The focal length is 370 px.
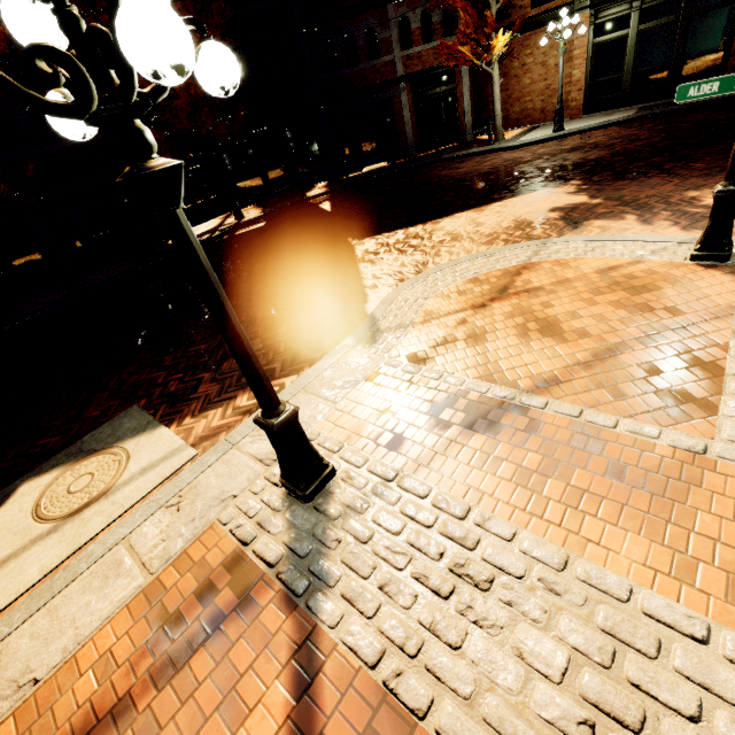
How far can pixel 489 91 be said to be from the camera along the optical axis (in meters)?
17.8

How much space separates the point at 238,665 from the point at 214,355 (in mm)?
4809

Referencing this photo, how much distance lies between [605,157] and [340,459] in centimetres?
1199

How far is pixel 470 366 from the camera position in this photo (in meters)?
4.18

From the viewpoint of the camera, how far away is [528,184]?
33.4 ft

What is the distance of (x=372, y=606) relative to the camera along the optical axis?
240 cm

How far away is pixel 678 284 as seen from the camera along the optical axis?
4.50 m

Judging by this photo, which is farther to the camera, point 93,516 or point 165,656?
point 93,516

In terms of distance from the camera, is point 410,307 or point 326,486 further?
point 410,307

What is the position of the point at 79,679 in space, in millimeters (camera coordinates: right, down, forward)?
(-1966, 2131, 2512)

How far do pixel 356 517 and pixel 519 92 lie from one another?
21.1m

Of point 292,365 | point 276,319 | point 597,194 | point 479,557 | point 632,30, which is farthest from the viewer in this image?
point 632,30

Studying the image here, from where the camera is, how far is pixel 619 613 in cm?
207

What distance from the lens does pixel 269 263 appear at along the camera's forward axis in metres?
10.0

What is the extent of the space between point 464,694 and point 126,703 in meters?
2.11

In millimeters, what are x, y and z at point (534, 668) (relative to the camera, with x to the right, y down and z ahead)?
(895, 1614, 1968)

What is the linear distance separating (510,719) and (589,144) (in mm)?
15487

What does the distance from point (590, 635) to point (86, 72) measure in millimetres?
3773

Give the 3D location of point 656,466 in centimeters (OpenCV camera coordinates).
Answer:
(214, 74, 273)

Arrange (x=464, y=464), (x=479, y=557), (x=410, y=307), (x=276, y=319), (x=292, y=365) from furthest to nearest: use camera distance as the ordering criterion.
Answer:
(x=276, y=319), (x=410, y=307), (x=292, y=365), (x=464, y=464), (x=479, y=557)

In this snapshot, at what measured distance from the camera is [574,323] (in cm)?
433

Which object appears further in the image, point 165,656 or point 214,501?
point 214,501

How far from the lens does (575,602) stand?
2.16m
